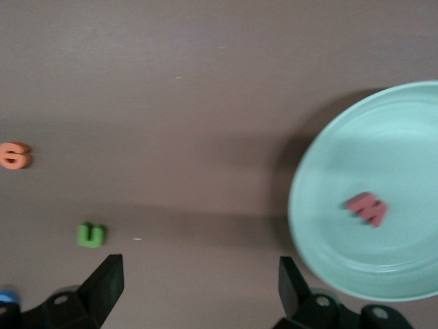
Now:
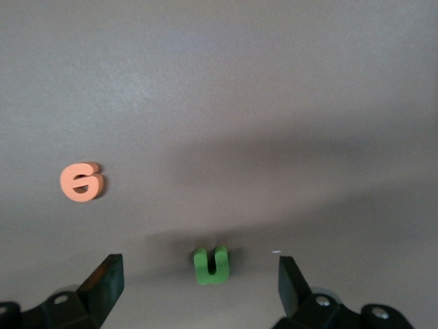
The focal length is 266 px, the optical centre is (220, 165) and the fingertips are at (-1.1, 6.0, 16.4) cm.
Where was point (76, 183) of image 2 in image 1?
[8, 156]
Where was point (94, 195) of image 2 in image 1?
[21, 166]
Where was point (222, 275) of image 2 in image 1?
[96, 243]
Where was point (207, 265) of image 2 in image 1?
[87, 234]
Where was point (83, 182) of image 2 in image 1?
[13, 156]
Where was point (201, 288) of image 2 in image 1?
[79, 247]
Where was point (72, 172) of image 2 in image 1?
[6, 148]
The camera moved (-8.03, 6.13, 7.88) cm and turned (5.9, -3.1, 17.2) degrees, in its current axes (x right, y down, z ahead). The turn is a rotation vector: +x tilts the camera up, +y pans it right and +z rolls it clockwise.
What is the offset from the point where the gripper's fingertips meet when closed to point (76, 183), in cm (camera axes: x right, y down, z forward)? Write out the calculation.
In image 1: (8, 156)
Lens distortion: small
Without the rotation = (8, 156) rotated by (-5.9, 3.1, -17.2) degrees = (38, 242)
Parallax in y = 242 - 183 = 59 px
Pixels from centre = 242 - 165 = 77 px
Depth = (focal length * move down - pixels from centre * move ahead) / parallax = (266 * 6.13 - 77 * 7.88) / 59 = (1630.58 - 606.76) / 59 = 1023.82 / 59 = 17.4 cm
Right of the camera = (x - centre x) * depth / focal length = (76 - 220) * 17.4 / 266 = -9.4 cm
Down from the camera = (y - centre y) * depth / focal length = (183 - 165) * 17.4 / 266 = 1.2 cm
Offset = (right, down, depth) - fingertips = (-9.4, 1.2, 17.4) - (-1.1, 6.0, 16.4) = (-8.3, -4.8, 1.0) cm
If I closed now, would that point be between the fingertips? no
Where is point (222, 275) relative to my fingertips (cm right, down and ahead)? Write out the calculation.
In image 1: (96, 243)
Lens distortion: small
Without the rotation = (96, 243) rotated by (-5.9, 3.1, -17.2) degrees = (141, 304)
Parallax in x = 141 - 222 = -81 px
Pixels from centre = 141 - 220 = -79 px
Depth = (focal length * move right - pixels from centre * move ahead) / parallax = (266 * (-8.03) - (-79) * 7.88) / (-81) = (-2135.98 - (-622.52)) / (-81) = -1513.46 / (-81) = 18.7 cm
Right of the camera = (x - centre x) * depth / focal length = (222 - 220) * 18.7 / 266 = 0.1 cm
Down from the camera = (y - centre y) * depth / focal length = (275 - 165) * 18.7 / 266 = 7.7 cm
Offset = (right, down, depth) - fingertips = (0.1, 7.7, 18.7) - (-1.1, 6.0, 16.4) = (1.2, 1.7, 2.3) cm
If I closed now, would that point be between the fingertips? no
